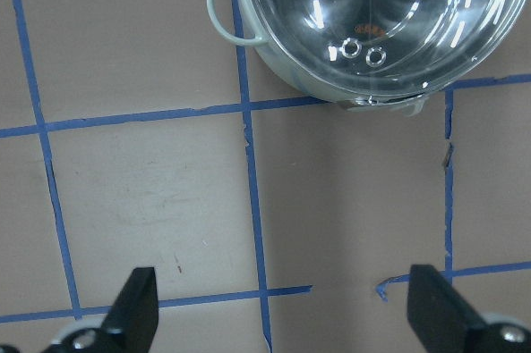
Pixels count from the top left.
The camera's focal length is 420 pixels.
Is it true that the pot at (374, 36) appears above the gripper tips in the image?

Yes.

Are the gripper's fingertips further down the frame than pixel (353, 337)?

No.

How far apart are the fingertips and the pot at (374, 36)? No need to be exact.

Close to 35cm.

